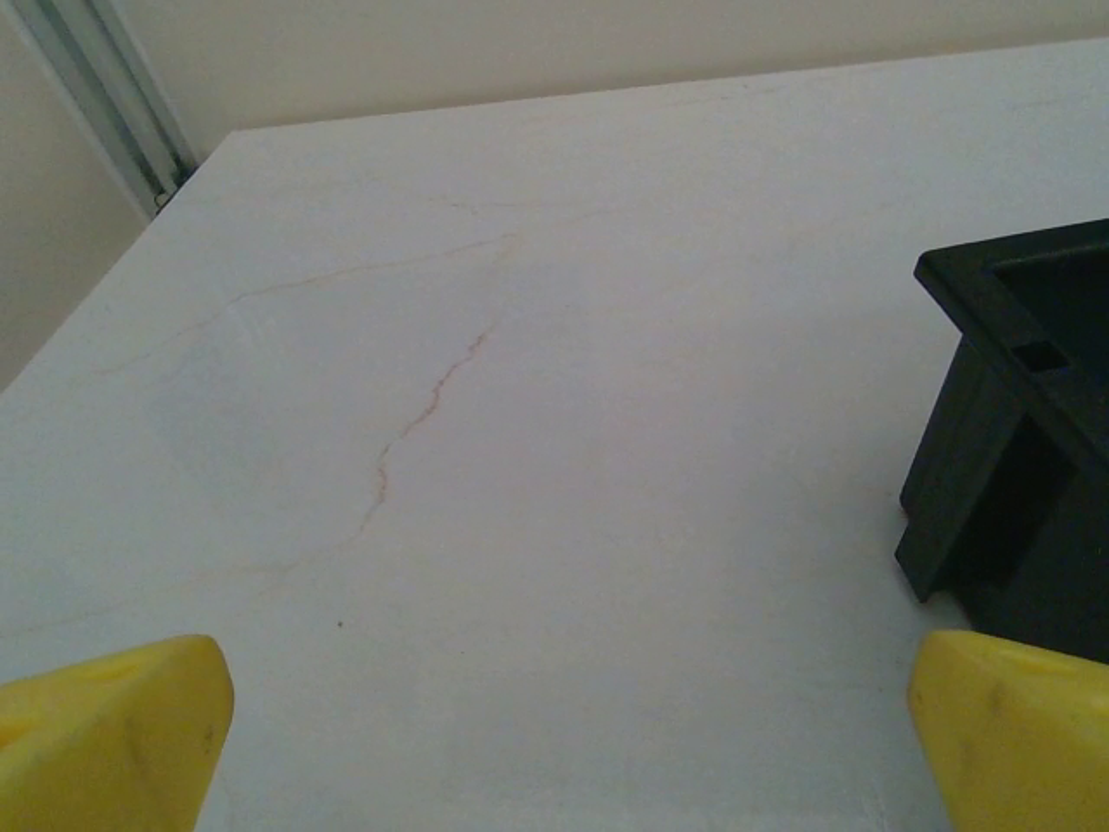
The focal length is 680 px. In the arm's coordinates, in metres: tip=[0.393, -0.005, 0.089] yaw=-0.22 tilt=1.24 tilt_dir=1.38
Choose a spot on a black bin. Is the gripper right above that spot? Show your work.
Black bin: at (1023, 451)
Going straight down, the gripper lands at: (604, 821)
Error right in the picture: about 0.084 m
Error up in the picture: about 0.042 m
Picture right, in the arm's axes = (cos(yaw), sin(yaw)) = (cos(-0.22), sin(-0.22)) = (0.976, -0.218)
Picture up, in the arm's axes = (-sin(yaw), cos(yaw)) = (0.218, 0.976)
Move = error right * picture right + error up * picture up = 0.084 * (0.976, -0.218) + 0.042 * (0.218, 0.976) = (0.091, 0.023) m
Goal = tip + move = (0.393, -0.005) + (0.091, 0.023) = (0.484, 0.018) m
Length of the move = sqrt(0.091^2 + 0.023^2) = 0.094 m
Lined up (within 0.02 m)? 0.094 >= 0.02, so no
